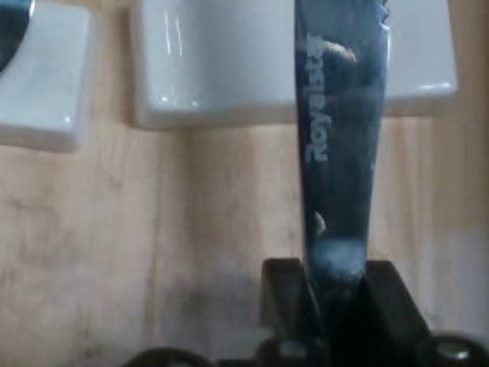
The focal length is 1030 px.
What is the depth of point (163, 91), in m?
0.243
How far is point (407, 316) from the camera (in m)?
0.155
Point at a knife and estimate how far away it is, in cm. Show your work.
Position in the image: (342, 35)
Endpoints: (295, 35), (388, 35)
Span in the image = 388 − 295 = 93 px
Actual span ≈ 1.4 cm
Distance = focal length × actual span / span in the image = 1030 × 1.4 / 93 = 15.5 cm
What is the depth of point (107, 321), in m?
0.241
